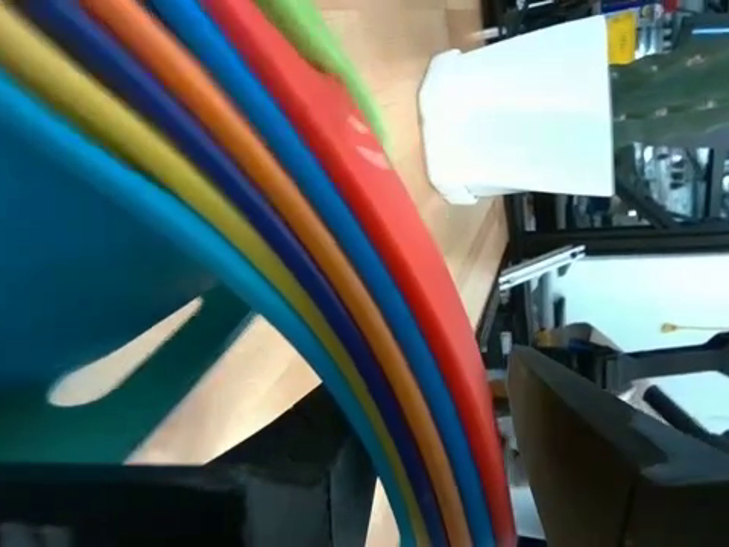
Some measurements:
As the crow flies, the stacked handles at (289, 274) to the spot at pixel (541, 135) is 34 cm.
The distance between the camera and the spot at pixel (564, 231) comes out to 74 cm.
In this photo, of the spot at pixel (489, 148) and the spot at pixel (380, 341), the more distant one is the spot at pixel (489, 148).
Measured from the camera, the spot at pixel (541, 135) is 36 cm away.
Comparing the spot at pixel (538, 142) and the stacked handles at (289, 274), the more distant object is the spot at pixel (538, 142).
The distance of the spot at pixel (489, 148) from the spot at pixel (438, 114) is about 5 cm.
